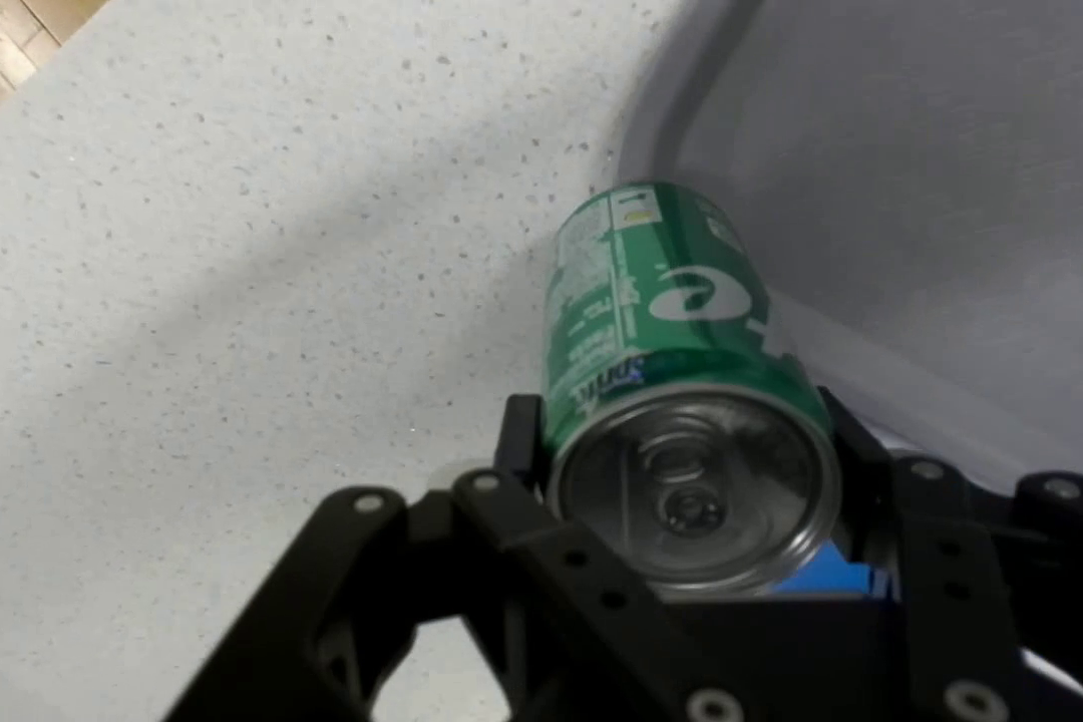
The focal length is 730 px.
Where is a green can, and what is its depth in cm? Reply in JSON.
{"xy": [688, 434], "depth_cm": 13.9}
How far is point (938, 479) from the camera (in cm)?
12.0
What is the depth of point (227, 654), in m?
0.09
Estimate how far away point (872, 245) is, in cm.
23.9
